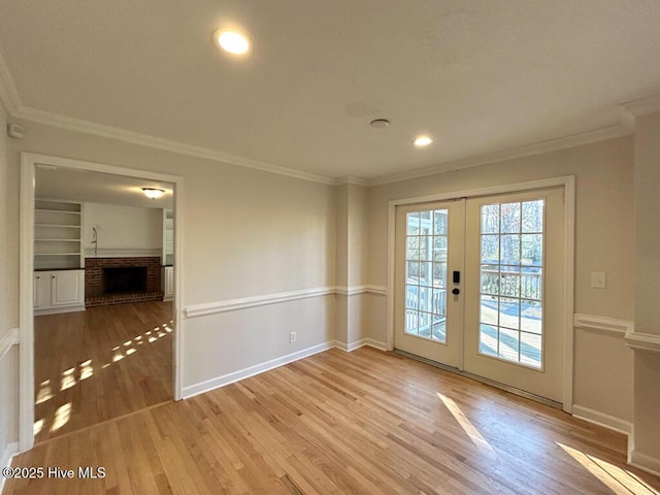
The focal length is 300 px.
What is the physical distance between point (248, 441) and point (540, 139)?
3.45 meters

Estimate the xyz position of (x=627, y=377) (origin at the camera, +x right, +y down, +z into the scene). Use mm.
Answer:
(2300, 1008, 2289)

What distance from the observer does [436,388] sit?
2.99 metres

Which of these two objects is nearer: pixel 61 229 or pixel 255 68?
pixel 255 68

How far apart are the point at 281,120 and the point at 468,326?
2.85 m

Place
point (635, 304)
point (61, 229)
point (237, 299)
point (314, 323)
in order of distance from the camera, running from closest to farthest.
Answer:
1. point (635, 304)
2. point (237, 299)
3. point (314, 323)
4. point (61, 229)

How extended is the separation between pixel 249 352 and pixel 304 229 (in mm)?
1603

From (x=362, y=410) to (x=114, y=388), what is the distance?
97.8 inches

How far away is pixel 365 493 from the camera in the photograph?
1.73 m

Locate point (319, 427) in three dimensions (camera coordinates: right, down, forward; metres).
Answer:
(-0.09, 1.44, 2.37)

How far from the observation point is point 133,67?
61.2 inches

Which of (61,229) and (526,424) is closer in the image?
(526,424)

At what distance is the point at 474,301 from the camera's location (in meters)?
3.22

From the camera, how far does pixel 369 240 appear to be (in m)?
4.28

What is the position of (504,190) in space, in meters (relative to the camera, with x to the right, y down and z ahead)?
(1.74, -0.57, 2.95)

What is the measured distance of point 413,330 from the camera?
385cm

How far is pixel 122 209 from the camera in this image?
284 inches

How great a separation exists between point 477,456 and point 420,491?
1.83 ft

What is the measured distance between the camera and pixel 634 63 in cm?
151

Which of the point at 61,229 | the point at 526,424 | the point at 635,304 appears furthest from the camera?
the point at 61,229

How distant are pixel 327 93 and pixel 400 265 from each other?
262cm

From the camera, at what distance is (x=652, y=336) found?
1.91 meters
